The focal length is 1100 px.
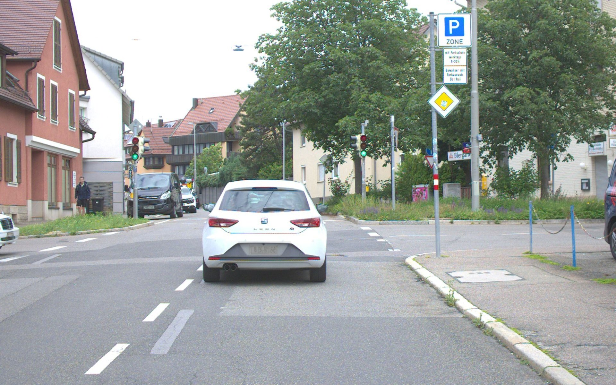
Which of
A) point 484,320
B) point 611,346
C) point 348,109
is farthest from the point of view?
point 348,109

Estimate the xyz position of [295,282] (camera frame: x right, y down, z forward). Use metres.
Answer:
(-0.16, 1.33, 15.79)

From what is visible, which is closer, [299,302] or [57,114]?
[299,302]

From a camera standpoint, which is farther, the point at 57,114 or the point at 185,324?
the point at 57,114

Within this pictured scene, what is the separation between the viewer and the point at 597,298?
12.4 metres

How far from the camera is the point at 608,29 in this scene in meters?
38.5

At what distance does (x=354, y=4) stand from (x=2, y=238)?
93.5 ft

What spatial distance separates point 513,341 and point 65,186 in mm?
36938

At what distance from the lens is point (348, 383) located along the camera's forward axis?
8171 millimetres

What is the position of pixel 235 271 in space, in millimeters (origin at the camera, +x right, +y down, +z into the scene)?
(-932, 1099, 14583)

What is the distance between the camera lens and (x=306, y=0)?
1853 inches

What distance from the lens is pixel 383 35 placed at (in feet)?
153

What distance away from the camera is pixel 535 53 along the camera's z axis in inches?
1509

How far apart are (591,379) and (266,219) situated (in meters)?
6.95

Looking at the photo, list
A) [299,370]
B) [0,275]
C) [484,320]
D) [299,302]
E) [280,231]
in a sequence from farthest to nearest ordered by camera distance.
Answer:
[0,275], [280,231], [299,302], [484,320], [299,370]

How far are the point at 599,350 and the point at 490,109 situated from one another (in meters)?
27.5

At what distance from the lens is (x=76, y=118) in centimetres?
4552

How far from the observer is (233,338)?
404 inches

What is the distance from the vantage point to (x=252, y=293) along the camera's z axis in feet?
46.8

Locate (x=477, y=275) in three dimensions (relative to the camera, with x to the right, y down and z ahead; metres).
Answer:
(2.47, 1.24, 15.84)

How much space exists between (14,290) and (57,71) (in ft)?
94.2

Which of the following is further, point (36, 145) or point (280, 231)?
point (36, 145)

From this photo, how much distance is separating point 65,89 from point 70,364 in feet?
118
